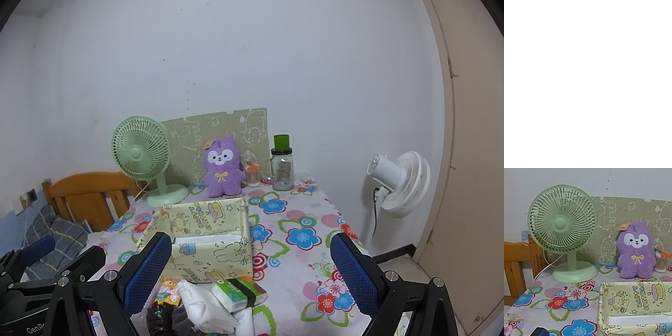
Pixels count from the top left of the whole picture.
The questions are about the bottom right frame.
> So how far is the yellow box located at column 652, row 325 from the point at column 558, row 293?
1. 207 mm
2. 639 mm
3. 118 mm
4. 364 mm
4
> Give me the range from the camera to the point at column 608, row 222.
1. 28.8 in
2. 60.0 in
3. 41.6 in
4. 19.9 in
1
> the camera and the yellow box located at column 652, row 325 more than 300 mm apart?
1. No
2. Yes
1
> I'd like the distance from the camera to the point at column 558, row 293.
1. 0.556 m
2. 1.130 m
1
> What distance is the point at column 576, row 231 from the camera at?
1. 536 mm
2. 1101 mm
1
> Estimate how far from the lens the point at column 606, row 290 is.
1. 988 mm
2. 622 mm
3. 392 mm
3
